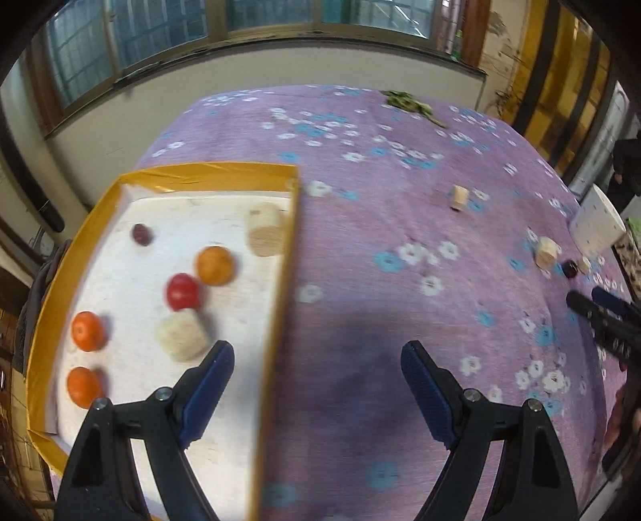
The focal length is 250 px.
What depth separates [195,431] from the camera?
0.211 ft

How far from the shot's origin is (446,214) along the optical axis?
0.785 feet

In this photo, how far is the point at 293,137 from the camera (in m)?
0.319

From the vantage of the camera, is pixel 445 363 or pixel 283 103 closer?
pixel 445 363

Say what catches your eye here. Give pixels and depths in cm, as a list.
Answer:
- red fruit (184, 292): 16.1 cm

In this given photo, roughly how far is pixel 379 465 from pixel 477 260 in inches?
7.99

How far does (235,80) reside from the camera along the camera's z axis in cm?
85.3

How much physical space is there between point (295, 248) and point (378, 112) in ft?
1.183

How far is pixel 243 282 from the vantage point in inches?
7.61

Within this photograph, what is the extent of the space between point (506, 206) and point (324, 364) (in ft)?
1.038

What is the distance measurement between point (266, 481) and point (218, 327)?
0.118m

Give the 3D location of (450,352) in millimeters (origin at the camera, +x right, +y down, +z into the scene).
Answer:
(104, 60, 164)

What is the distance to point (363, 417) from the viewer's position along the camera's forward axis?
0.143 m

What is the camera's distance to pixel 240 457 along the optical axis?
0.125 m

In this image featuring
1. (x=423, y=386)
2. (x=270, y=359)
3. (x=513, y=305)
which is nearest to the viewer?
(x=423, y=386)

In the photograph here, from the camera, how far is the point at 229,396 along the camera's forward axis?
0.147 metres

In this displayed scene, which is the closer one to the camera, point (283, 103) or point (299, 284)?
point (299, 284)

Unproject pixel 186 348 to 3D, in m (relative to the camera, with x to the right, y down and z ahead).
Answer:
(-0.085, 0.048, 0.140)
